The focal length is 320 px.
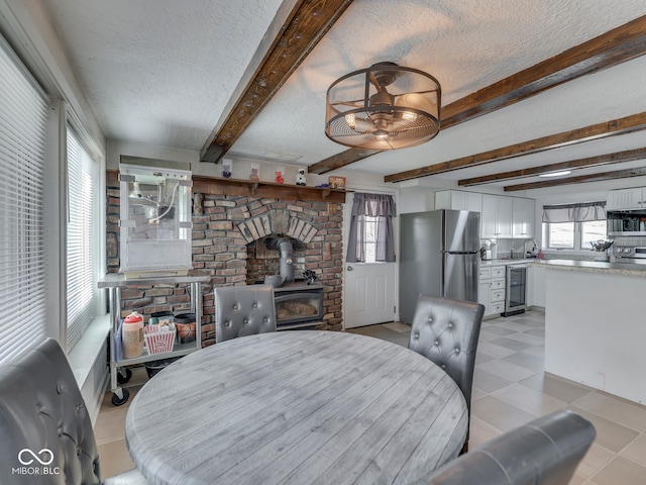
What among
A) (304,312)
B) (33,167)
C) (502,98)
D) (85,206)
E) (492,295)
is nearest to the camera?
(33,167)

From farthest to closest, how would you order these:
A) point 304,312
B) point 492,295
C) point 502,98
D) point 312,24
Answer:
point 492,295, point 304,312, point 502,98, point 312,24

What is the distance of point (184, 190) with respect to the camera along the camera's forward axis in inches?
111

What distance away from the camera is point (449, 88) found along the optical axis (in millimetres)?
1997

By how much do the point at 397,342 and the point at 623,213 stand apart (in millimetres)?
4087

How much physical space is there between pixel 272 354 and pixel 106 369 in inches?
83.5

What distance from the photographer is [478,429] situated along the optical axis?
7.09ft

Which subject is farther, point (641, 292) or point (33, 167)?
point (641, 292)

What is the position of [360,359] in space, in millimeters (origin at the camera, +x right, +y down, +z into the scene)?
(184, 566, 1547)

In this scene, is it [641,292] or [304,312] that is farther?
[304,312]

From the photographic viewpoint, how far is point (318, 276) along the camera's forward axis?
420cm

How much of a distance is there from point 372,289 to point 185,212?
287 cm

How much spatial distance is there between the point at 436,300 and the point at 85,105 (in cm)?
257

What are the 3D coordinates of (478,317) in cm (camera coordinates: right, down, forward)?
(82, 40, 168)

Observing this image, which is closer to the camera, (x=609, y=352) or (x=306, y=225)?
(x=609, y=352)

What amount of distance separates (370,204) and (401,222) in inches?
26.7

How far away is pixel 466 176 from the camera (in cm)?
483

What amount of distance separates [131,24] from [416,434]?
195cm

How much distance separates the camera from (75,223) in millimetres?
2223

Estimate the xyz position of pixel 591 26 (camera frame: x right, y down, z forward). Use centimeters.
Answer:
(119, -95, 141)

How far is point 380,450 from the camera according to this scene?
2.90ft

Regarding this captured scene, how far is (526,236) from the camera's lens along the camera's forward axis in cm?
597

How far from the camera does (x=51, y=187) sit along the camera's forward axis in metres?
1.61
